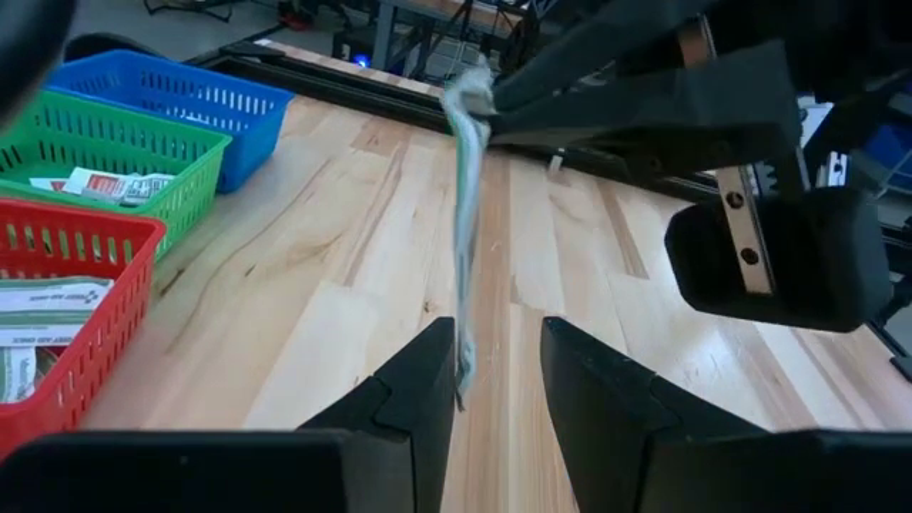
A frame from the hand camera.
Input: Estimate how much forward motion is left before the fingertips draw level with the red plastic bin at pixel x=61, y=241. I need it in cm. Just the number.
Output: 11.6
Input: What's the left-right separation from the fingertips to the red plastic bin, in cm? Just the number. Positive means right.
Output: -20.5
